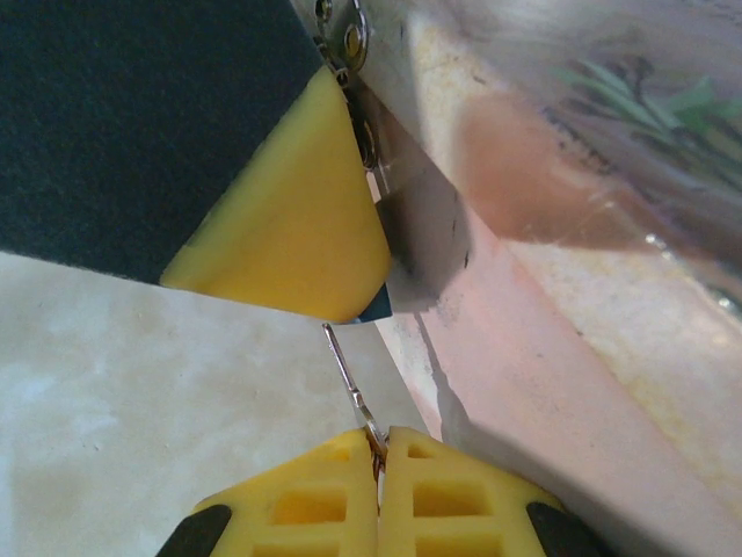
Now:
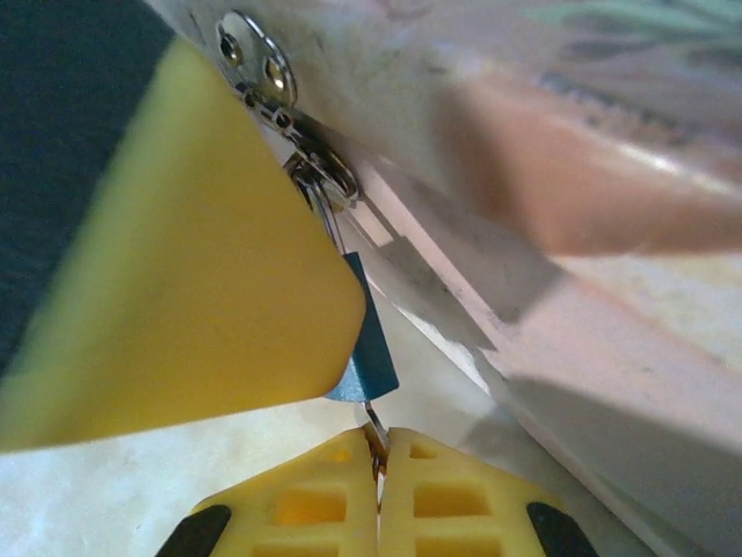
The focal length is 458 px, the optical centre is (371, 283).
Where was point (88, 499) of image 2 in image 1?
[139, 353]
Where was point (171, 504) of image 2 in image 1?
[205, 363]
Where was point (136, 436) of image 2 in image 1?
[176, 316]
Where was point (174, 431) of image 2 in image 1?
[207, 316]
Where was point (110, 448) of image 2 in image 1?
[155, 321]
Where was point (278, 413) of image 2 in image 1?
[289, 315]
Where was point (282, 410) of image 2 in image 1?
[291, 313]
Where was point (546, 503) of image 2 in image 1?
on the gripper
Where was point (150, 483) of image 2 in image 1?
[188, 348]
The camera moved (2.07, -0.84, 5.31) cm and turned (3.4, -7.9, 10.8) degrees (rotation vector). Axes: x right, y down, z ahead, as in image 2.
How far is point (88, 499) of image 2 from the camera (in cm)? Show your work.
Same point in image 1: (139, 353)
Lens distortion: small
With the camera's turn undone = (139, 353) rotated by (-3.4, 7.9, -10.8) degrees = (229, 411)
Shift in x = 229 − 88 = 141 px
Pixels from centre = 229 − 371 = -142 px
Depth = (focal length × move right − pixels from centre × move ahead) / shift = (458 × 2.07 − (-142) × 5.31) / 141 = (948.06 − (-754.02)) / 141 = 1702.08 / 141 = 12.1 cm
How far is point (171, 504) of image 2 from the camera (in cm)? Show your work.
Same point in image 1: (205, 363)
Lens distortion: small
With the camera's turn undone = (205, 363) rotated by (-3.4, 7.9, -10.8) degrees = (291, 411)
Shift in x = 291 − 171 = 120 px
Pixels from centre = 291 − 371 = -80 px
Depth = (focal length × move right − pixels from centre × move ahead) / shift = (458 × 2.07 − (-80) × 5.31) / 120 = (948.06 − (-424.8)) / 120 = 1372.86 / 120 = 11.4 cm
